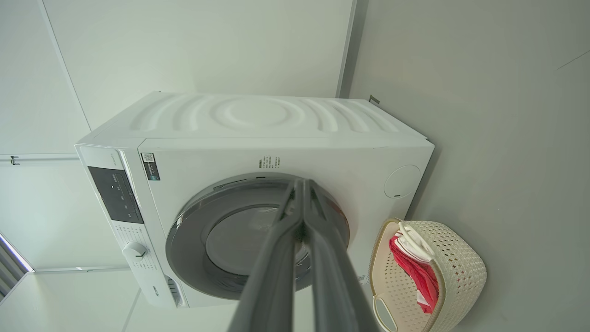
The z-distance from the camera to the spot at (x=290, y=32) is 927 millimetres.
The camera is separated from the spot at (x=238, y=38) by 906 millimetres.
distance from the spot at (x=290, y=32) to the spot at (x=343, y=61) is roughly 267 millimetres
The distance from the camera to the spot at (x=318, y=39) is 958 millimetres.
The distance between the lens and the spot at (x=342, y=87) is 1076 millimetres.
The spot at (x=290, y=90) has a depth from the camera of 1038 millimetres.
The camera depth at the spot at (x=343, y=61) is 1018 millimetres.
